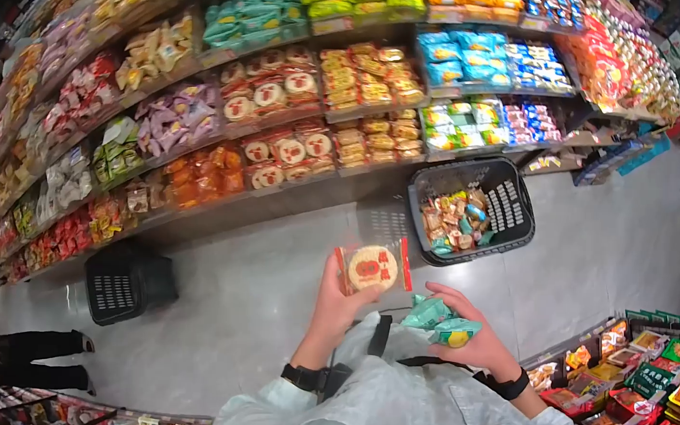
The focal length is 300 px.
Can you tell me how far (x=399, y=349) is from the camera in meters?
0.514

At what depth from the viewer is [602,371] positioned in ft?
2.764

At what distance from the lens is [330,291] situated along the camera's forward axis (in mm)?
429

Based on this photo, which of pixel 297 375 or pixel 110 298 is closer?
pixel 297 375

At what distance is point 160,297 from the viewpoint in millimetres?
1528

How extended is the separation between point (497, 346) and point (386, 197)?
3.997ft

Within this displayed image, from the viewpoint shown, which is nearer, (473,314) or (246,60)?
(473,314)

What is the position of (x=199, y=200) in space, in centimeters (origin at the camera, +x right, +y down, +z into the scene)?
(-49.3, -5.3, 95.6)

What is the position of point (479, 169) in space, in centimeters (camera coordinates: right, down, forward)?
(62.0, -20.9, 121.3)

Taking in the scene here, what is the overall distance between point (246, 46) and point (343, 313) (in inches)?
27.09

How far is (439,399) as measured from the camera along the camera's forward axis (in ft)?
1.002

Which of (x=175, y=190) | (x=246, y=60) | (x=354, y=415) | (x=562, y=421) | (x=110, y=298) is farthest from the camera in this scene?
(x=110, y=298)

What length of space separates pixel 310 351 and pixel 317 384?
2.37 inches

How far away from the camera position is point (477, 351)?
1.191 feet

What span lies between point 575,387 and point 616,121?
130.5 centimetres

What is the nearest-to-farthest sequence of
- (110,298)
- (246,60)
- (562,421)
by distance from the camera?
(562,421) < (246,60) < (110,298)

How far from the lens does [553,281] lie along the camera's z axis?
1316 millimetres

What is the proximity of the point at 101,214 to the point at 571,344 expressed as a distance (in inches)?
98.20

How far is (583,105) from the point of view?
77.9 cm

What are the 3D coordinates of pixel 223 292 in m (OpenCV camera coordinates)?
(-0.677, 0.440, 1.553)

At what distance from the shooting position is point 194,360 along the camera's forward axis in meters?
1.503

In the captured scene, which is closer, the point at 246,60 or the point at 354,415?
the point at 354,415

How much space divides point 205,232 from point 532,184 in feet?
6.151
